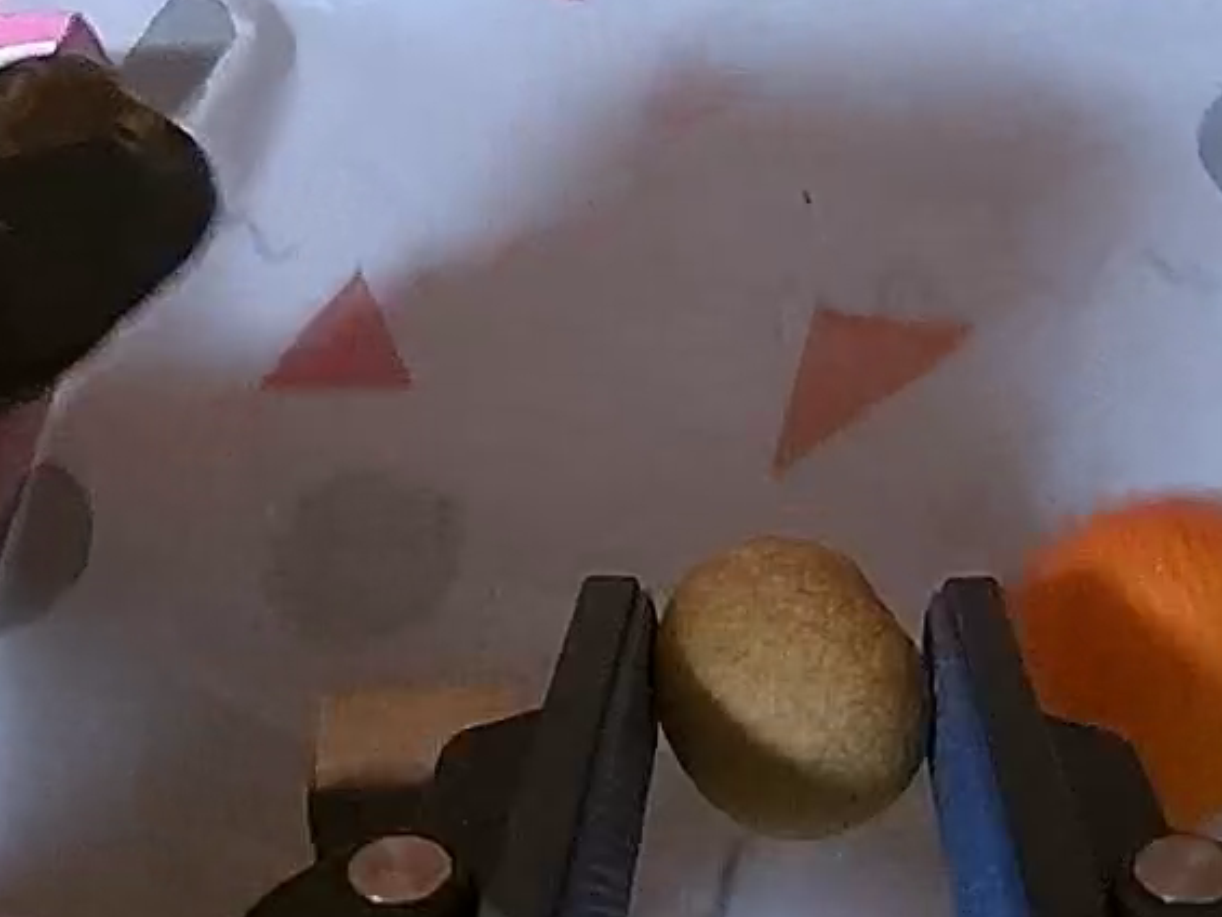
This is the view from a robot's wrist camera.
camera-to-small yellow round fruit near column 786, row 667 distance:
4 inches
